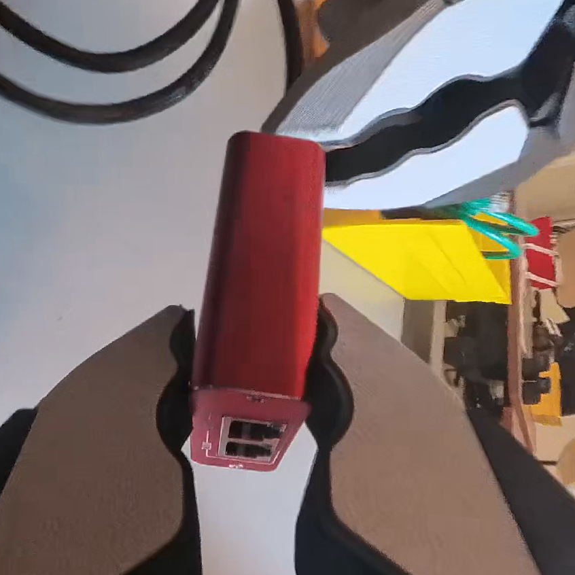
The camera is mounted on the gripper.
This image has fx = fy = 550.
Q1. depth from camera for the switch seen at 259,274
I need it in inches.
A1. 4.3 inches.

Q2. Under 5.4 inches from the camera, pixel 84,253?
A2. No.

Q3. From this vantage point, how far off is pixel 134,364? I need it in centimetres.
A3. 10.2 centimetres.

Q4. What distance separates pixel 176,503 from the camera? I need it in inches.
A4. 2.8 inches.

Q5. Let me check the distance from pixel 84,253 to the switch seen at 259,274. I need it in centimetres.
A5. 11.8 centimetres.

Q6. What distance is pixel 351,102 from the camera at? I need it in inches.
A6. 6.1 inches.

